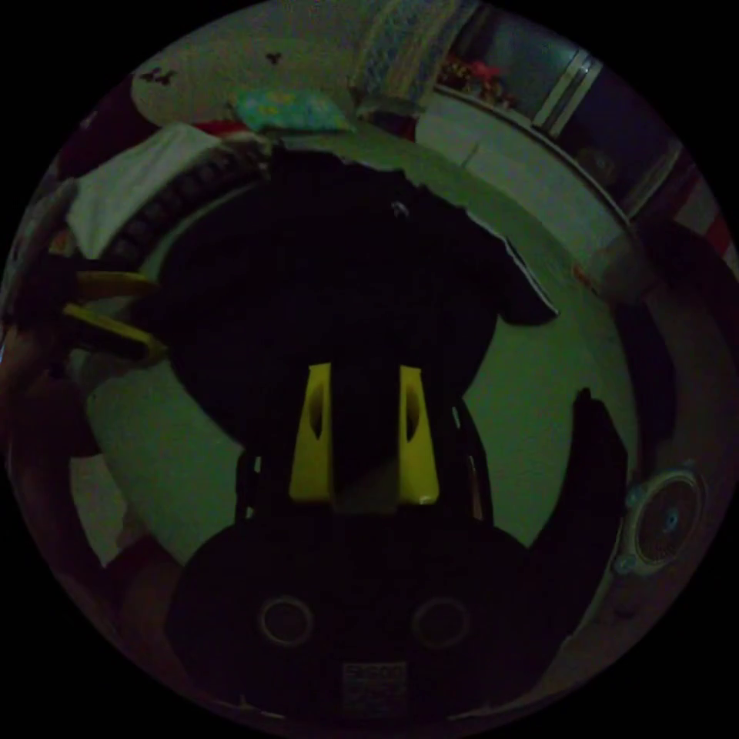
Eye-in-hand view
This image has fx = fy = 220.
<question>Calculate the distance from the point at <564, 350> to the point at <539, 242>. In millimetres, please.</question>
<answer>647 millimetres or so.</answer>
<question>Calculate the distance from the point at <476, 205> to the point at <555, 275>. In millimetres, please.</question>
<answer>374 millimetres or so.</answer>
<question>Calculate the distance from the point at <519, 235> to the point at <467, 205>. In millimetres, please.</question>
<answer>240 millimetres or so.</answer>
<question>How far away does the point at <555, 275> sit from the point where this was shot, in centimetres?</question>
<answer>55.9 centimetres, roughly.</answer>
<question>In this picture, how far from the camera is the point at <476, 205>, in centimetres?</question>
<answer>58.9 centimetres from the camera.</answer>
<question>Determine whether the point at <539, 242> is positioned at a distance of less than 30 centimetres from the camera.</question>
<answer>No</answer>
